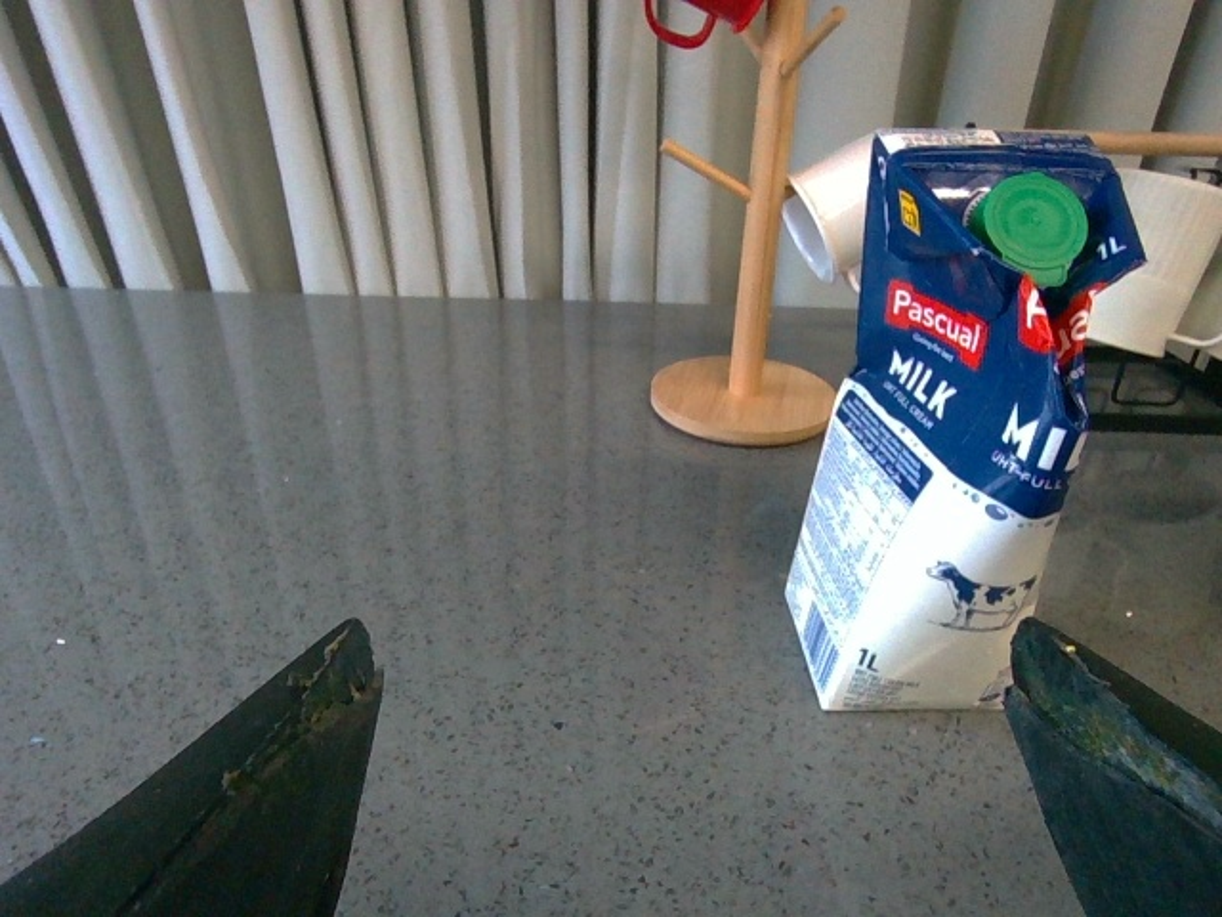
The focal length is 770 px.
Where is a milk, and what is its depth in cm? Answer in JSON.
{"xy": [955, 442], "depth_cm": 23.1}
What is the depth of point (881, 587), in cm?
25.8
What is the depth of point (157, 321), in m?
0.645
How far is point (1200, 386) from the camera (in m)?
0.546
